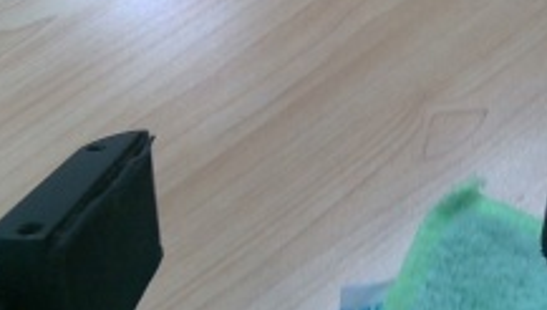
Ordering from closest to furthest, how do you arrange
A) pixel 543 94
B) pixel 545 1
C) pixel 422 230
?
pixel 422 230 < pixel 543 94 < pixel 545 1

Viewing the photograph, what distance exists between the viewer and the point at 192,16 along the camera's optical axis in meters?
0.25

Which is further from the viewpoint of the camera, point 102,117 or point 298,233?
point 102,117

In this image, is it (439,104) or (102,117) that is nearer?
(439,104)

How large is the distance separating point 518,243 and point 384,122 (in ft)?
0.21

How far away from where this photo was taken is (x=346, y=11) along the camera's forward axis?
236 mm

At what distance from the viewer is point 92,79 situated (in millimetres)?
239

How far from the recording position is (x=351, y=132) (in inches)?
7.96

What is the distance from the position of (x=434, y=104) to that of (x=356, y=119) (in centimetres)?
3.0

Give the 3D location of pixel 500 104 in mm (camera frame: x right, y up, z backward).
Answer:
(84, 19, -198)

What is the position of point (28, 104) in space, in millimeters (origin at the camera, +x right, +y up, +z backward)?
(-101, 21, -238)

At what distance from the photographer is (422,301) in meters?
0.16

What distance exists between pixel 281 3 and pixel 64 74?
3.88 inches

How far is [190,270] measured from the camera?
0.604 feet

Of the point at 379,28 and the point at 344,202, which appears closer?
the point at 344,202

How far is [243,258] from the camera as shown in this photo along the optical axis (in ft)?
0.60

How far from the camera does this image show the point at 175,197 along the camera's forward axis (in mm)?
200

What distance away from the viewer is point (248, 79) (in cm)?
22.5

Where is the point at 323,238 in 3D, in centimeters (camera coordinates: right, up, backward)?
(1.7, -2.8, -18.2)

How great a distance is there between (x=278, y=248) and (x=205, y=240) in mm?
26

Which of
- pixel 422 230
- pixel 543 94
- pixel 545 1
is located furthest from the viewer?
pixel 545 1

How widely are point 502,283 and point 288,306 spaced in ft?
0.22

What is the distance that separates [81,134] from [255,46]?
0.258 feet
